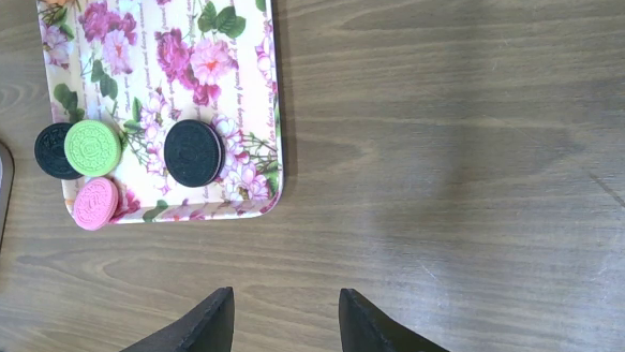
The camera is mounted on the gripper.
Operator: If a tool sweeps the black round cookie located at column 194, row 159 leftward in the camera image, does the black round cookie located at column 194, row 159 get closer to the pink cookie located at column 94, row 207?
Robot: yes
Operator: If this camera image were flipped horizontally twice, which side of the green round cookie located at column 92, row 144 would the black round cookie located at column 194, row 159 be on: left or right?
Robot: right
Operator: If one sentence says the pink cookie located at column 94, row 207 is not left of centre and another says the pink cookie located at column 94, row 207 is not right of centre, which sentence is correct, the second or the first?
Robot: the second
